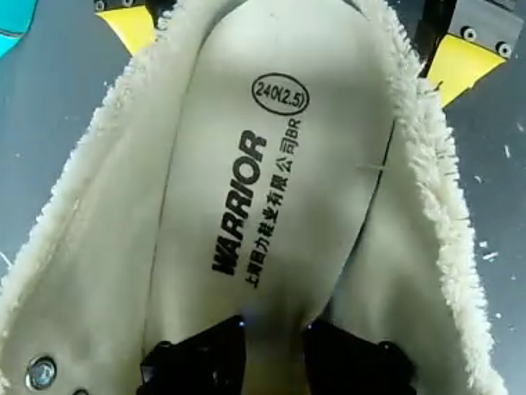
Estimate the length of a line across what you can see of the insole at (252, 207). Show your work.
Actual span ≈ 6.6 cm
Opposite edges: (168, 180), (355, 242)
Span in the image = √((355 - 168)² + (242 - 180)²) = 197 px
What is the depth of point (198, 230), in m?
0.098
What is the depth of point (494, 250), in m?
0.100
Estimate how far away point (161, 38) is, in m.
0.061
